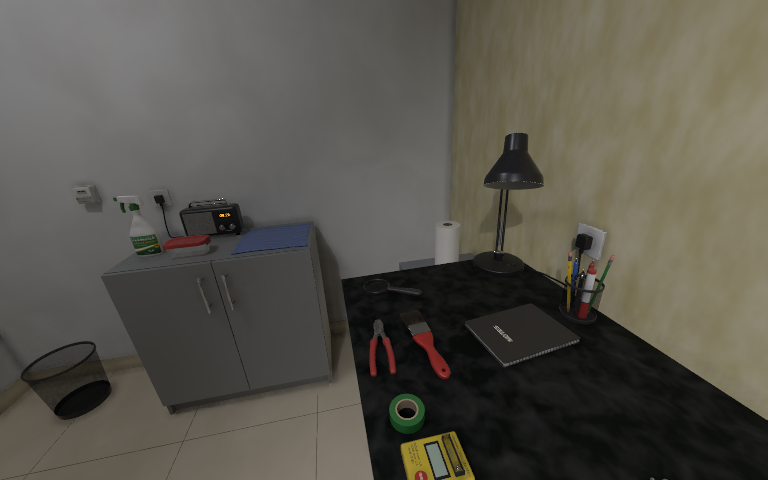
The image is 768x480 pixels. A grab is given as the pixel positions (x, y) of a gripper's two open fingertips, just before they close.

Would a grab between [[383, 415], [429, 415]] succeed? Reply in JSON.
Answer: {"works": true}

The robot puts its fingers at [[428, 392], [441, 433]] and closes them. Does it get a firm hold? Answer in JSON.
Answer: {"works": false, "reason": "misses"}

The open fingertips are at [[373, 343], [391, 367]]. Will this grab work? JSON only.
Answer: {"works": false, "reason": "too_narrow"}

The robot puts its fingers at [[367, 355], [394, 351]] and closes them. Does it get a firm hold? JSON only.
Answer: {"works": true}

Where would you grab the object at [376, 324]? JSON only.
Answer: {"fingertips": [[366, 348], [394, 344]]}

